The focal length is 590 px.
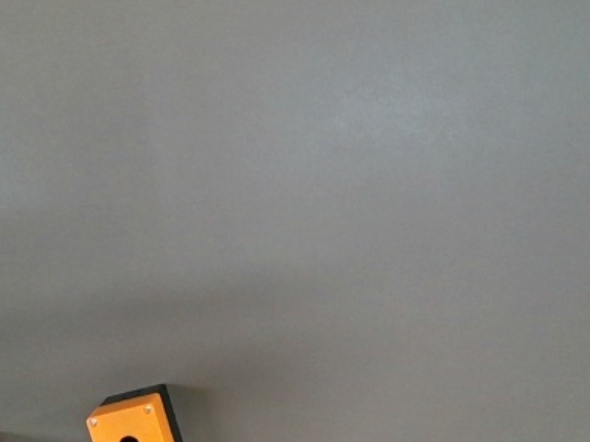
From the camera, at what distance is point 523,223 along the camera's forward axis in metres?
0.62

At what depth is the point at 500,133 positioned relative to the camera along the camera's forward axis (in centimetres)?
61.5

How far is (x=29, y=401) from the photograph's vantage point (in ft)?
2.11

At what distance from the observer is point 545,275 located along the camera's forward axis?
2.047ft

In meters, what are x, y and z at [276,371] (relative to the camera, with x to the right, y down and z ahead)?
(-0.020, 0.165, 0.636)

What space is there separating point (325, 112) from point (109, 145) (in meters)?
0.23

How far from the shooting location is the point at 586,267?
0.62 meters

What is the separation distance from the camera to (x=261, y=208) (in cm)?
62.4

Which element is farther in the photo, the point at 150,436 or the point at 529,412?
the point at 529,412

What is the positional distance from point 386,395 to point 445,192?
228 millimetres

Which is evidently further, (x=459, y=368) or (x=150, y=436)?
(x=459, y=368)

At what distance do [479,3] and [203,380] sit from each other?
0.49 m

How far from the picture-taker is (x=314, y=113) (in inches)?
24.29

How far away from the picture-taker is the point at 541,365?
63.1 cm

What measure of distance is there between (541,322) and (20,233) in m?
0.57

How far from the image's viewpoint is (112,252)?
63.0 cm

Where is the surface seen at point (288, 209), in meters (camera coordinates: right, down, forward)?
(-0.007, -0.011, 0.624)

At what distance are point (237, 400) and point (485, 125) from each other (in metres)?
0.39

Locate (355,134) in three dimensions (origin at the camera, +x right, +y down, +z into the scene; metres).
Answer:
(0.063, -0.088, 0.618)

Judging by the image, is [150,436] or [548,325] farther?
[548,325]
